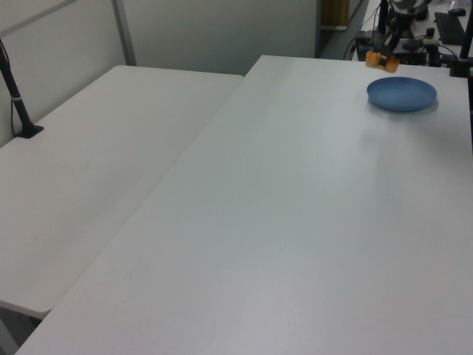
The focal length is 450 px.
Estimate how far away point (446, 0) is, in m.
1.166
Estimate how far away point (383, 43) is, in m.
1.327
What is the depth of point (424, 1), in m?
1.138
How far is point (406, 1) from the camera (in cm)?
112.6
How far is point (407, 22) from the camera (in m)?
1.293
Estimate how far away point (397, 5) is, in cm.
116.1
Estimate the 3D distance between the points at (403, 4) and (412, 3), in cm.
2.1
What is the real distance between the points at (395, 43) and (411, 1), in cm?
23.9
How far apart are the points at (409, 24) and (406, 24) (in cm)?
0.9
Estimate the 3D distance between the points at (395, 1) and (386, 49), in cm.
20.7
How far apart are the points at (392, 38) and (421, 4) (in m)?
0.173
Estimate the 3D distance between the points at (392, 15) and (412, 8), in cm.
5.5
